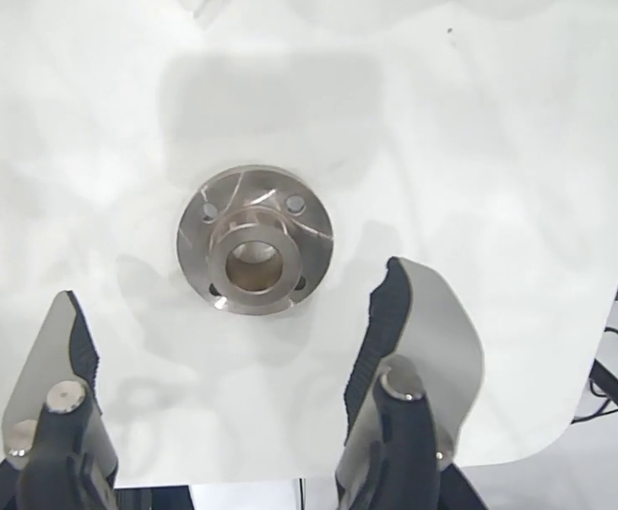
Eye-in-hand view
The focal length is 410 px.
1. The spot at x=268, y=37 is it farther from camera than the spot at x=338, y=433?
Nope
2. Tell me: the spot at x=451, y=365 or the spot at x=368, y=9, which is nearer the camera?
It's the spot at x=451, y=365.
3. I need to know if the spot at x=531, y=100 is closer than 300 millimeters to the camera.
Yep
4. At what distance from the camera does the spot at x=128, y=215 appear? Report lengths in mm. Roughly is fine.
141 millimeters.
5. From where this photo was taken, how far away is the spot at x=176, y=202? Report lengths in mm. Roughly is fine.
The depth is 141 millimeters.
